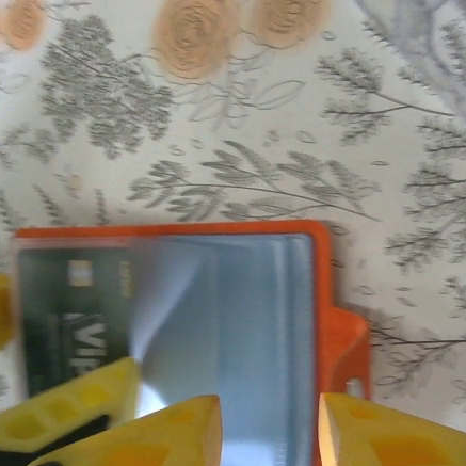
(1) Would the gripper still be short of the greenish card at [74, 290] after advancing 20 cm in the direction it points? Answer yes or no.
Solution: no
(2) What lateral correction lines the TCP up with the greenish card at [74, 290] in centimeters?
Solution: left: 8.2 cm
